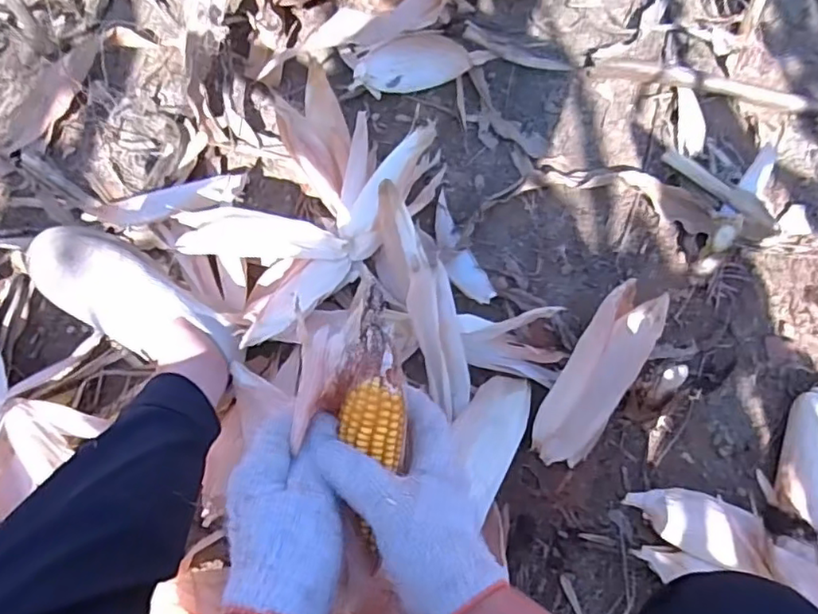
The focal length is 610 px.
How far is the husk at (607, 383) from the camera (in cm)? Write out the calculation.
Edge pixels: (636, 281), (536, 453)
True size: about 23.1 cm
Size in pixels = sqrt((636 - 536)^2 + (453 - 281)^2) = 199 px
Distance = focal length * true size / size in pixels = 610 * 23.1 / 199 = 70.8 cm
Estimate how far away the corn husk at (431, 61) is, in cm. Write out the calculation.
Edge pixels: (349, 88), (482, 50)
True size: about 20.6 cm
Size in pixels = sqrt((482 - 349)^2 + (88 - 50)^2) = 138 px
Distance = focal length * true size / size in pixels = 610 * 20.6 / 138 = 91.1 cm
